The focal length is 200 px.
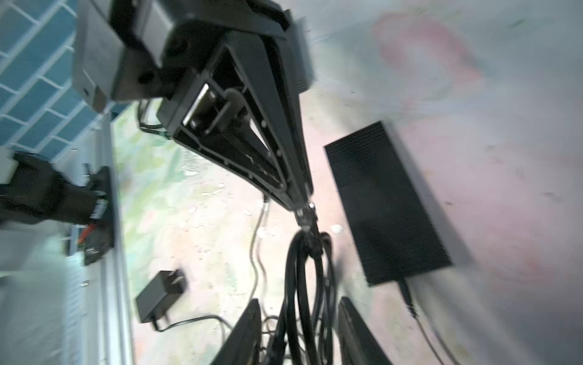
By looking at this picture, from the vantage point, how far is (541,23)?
21.4 cm

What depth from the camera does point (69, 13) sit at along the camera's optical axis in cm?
44.3

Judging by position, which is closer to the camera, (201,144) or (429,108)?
(201,144)

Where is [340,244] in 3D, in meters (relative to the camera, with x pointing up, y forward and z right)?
(-0.053, 0.216, 0.046)

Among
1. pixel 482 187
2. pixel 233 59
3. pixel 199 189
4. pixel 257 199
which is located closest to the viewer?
pixel 233 59

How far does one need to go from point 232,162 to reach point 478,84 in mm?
270

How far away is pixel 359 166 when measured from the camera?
210 mm

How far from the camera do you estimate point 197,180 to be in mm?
334

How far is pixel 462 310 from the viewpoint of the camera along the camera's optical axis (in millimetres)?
164

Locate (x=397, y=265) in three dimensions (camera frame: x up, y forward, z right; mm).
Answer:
(-57, 168, 82)

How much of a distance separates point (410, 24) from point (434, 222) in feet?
0.83

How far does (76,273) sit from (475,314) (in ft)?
1.92

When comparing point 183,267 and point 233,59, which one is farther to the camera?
point 183,267

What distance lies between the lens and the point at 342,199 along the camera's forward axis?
0.20m

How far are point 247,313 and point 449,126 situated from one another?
248 mm

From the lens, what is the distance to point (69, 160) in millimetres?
559

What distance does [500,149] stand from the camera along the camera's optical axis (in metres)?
0.19
